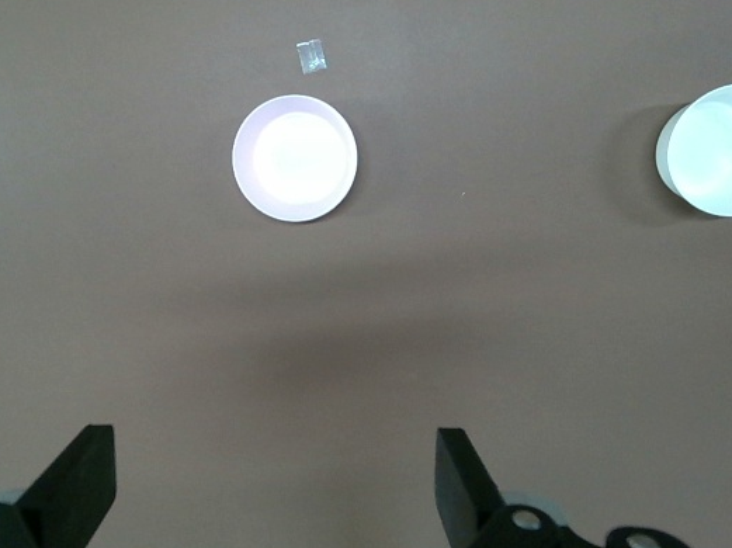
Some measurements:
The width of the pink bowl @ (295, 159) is 0.12 m.
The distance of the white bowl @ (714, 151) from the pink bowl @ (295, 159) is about 0.41 m.
